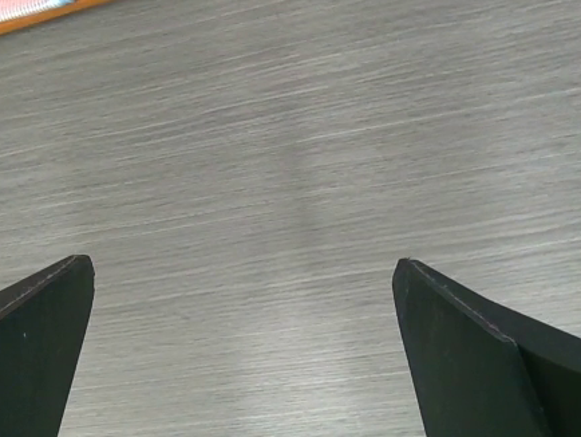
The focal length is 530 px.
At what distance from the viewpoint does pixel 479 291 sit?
1.083ft

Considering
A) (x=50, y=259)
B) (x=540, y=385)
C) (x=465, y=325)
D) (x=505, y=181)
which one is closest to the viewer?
(x=540, y=385)

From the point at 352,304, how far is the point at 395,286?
0.609 ft

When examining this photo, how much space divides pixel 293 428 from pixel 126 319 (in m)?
0.131

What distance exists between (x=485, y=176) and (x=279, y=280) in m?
0.144

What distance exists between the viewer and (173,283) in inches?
13.72

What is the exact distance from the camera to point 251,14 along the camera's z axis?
1.147 feet

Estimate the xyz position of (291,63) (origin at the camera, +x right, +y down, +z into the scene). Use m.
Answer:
(0.000, -0.103, 0.346)

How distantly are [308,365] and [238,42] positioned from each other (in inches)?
8.56

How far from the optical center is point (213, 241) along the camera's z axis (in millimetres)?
347

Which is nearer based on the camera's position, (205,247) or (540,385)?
(540,385)

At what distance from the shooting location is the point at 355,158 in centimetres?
34.0

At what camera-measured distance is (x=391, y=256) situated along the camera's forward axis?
336 mm

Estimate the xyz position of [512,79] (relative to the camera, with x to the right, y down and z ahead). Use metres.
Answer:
(0.137, -0.086, 0.332)

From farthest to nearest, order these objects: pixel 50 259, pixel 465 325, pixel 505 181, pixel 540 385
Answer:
pixel 50 259 > pixel 505 181 > pixel 465 325 > pixel 540 385

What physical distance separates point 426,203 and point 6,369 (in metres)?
0.280

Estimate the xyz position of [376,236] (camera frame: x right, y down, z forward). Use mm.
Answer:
(54, 11, 337)

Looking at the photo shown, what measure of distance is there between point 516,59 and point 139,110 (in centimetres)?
24.6

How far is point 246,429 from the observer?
0.340 metres

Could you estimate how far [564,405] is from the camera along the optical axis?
73 mm

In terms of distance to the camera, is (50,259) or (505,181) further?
(50,259)

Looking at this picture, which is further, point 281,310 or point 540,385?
point 281,310

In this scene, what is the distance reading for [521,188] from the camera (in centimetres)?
33.0
